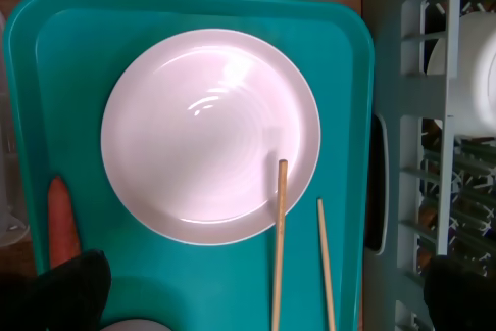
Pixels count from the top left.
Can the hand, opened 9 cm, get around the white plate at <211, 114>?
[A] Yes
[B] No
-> [B]
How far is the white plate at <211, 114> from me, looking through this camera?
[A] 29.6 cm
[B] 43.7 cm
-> [A]
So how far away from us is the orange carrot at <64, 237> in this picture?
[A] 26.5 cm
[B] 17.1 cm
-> [A]
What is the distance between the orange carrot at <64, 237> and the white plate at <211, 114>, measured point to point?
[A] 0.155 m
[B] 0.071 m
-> [A]
